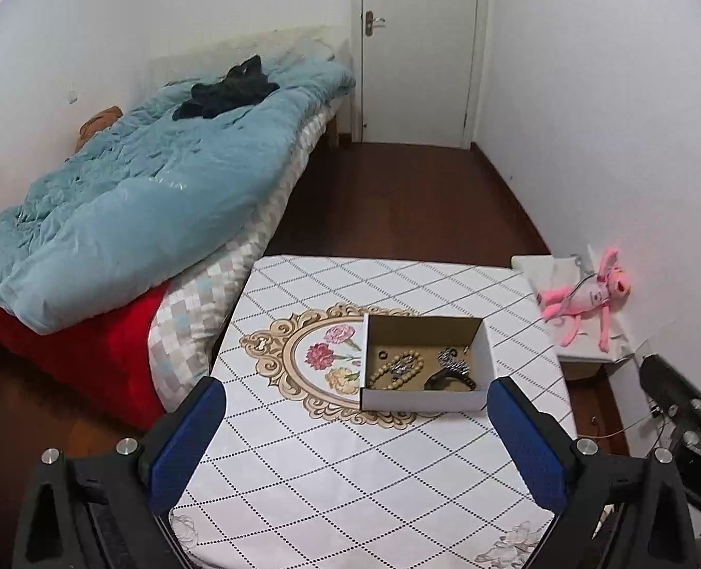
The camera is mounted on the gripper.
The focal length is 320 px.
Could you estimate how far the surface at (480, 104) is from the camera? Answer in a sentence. It's 1.95 m away.
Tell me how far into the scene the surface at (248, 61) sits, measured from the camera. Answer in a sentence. I'd say 1.46 m.
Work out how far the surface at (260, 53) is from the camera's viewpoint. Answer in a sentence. The camera is 1.66 m from the surface at (260, 53).
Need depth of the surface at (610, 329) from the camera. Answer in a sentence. I'd estimate 0.74 m.
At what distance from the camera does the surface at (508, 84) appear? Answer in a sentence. The depth is 1.45 m.
